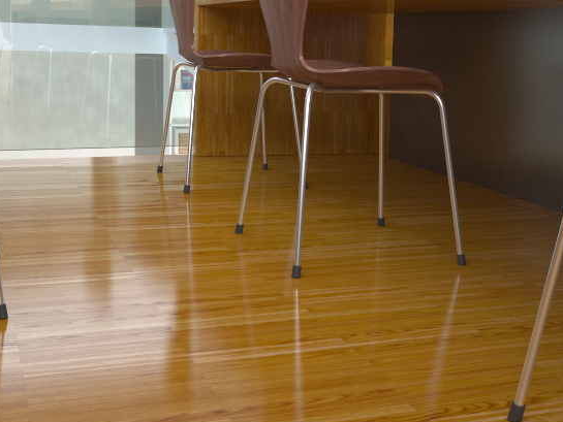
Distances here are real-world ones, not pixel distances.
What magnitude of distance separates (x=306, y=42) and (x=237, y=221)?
55.4 inches

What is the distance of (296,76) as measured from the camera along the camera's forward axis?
1877 millimetres

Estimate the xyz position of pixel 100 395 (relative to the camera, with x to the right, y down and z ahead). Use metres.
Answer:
(-0.23, 0.23, 1.19)

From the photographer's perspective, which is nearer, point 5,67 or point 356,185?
point 356,185

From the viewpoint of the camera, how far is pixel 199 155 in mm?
3449

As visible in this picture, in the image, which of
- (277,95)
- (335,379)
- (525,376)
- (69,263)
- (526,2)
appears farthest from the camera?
(277,95)

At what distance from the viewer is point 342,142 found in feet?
11.9

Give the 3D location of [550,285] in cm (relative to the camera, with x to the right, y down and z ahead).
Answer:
(31, 9, 105)

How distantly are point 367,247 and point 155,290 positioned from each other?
21.6 inches

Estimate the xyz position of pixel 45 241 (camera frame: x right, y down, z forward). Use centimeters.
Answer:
(-50, 7, 203)

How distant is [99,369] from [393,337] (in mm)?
439

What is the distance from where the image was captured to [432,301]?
63.3 inches

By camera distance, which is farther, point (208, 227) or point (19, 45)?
point (19, 45)

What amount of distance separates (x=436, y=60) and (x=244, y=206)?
4.24 ft

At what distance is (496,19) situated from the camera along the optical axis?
274cm

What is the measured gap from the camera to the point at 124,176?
9.63 ft

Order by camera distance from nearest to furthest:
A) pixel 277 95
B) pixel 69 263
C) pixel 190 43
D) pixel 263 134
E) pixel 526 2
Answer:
pixel 69 263 < pixel 526 2 < pixel 190 43 < pixel 263 134 < pixel 277 95

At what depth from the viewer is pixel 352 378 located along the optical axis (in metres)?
1.25

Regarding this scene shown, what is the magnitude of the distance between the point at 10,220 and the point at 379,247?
889 millimetres

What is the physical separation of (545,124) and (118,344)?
157 cm

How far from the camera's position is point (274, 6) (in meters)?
1.87

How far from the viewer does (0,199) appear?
251cm

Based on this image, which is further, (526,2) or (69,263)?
(526,2)
